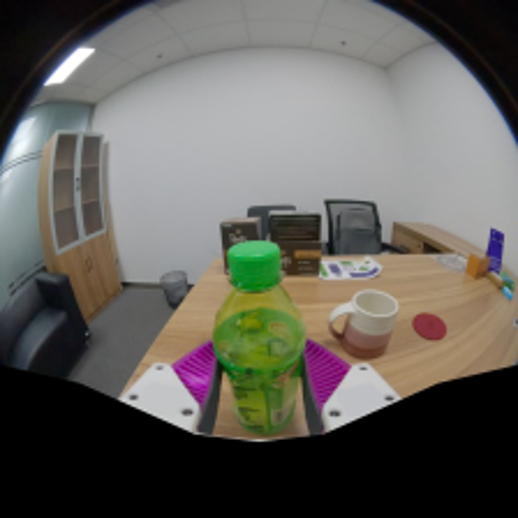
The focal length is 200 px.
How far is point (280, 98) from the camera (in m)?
1.32
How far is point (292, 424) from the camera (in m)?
0.16
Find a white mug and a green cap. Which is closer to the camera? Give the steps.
White mug: pixel (366, 320), depth ~ 23.2 cm
Green cap: pixel (255, 264), depth ~ 9.0 cm
Depths: 9.0 < 23.2
Closer to the camera: green cap
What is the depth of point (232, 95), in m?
1.34
